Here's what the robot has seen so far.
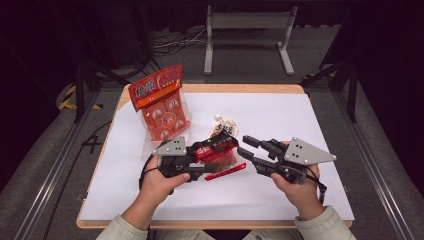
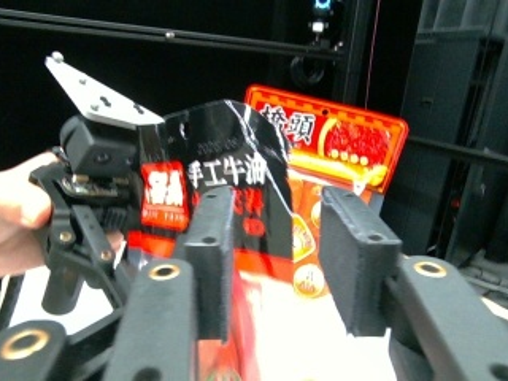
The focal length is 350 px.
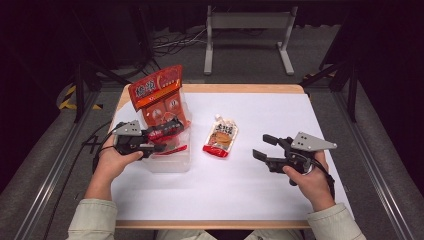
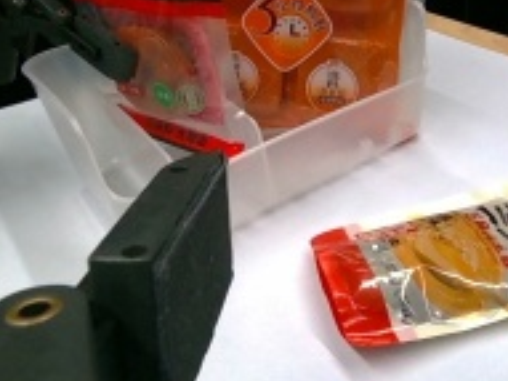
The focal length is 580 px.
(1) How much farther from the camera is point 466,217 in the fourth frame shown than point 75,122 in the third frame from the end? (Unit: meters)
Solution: 0.096 m.
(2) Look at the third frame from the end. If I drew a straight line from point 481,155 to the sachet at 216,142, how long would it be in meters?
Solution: 1.179 m.
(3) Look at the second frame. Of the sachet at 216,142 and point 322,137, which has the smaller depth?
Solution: The sachet at 216,142.
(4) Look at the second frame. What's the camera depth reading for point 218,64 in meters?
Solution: 1.246 m.
